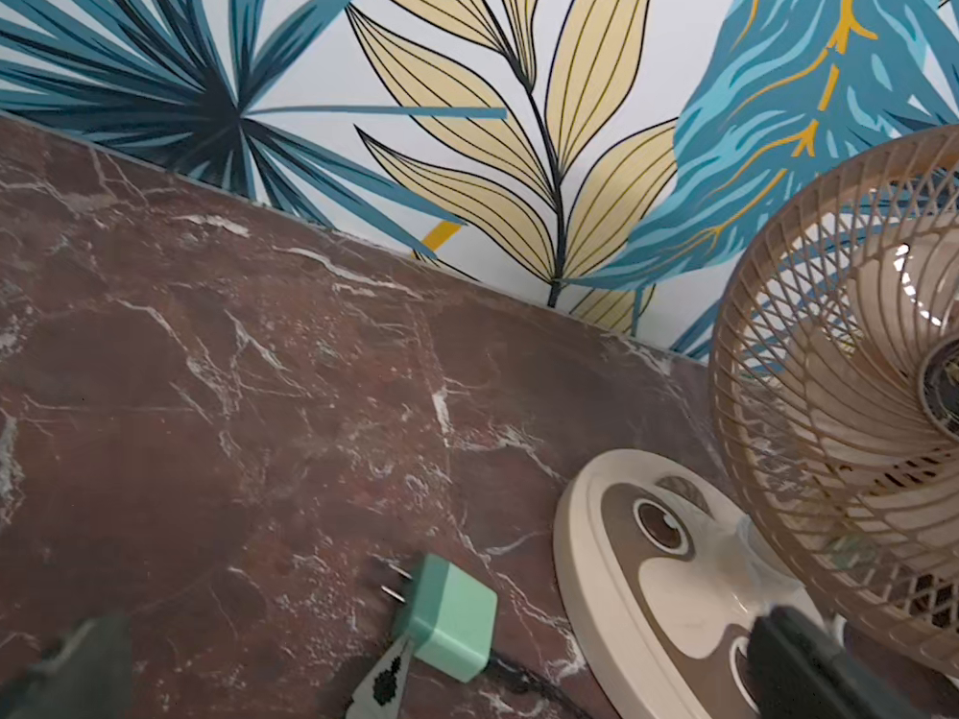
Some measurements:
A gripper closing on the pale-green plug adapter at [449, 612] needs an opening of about 2 inches.
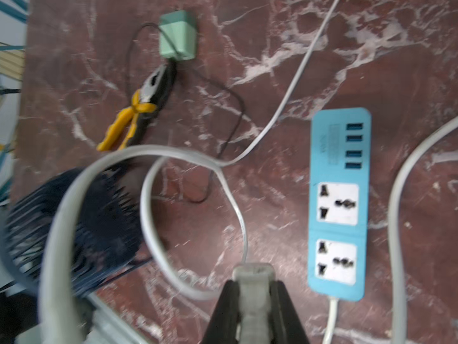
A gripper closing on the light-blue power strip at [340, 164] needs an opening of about 2 inches.
